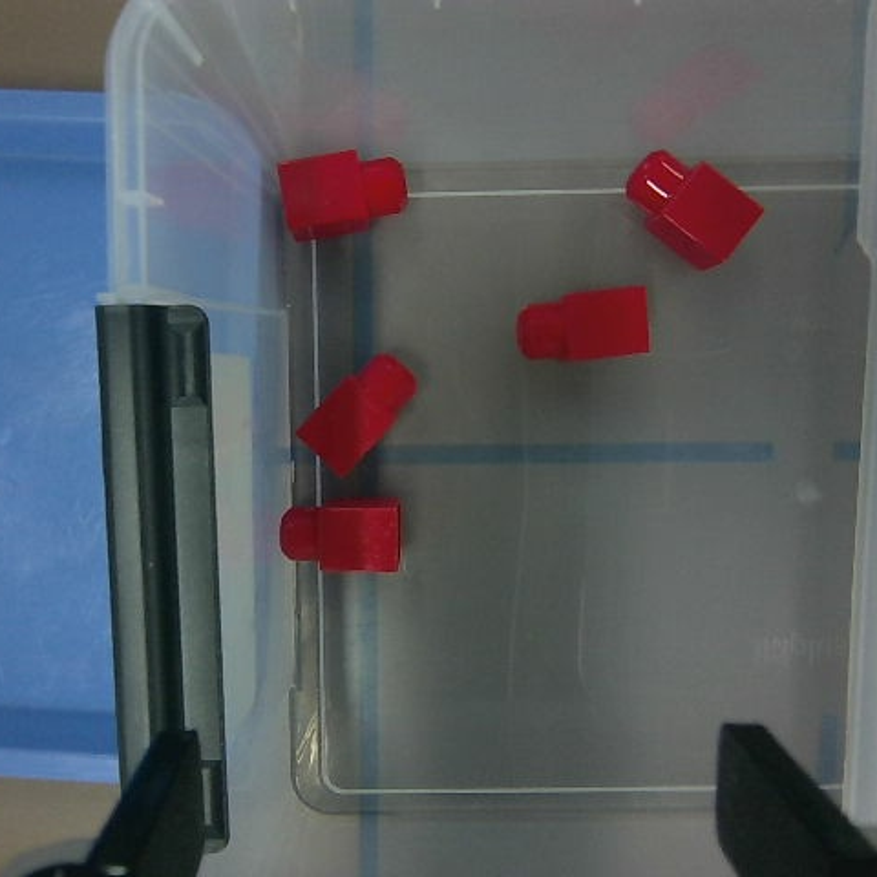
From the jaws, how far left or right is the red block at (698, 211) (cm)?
right by 12.6
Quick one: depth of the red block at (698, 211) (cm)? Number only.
38.2
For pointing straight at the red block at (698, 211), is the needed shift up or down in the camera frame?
up
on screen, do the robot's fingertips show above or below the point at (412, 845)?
above
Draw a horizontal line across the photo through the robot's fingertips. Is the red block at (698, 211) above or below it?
above
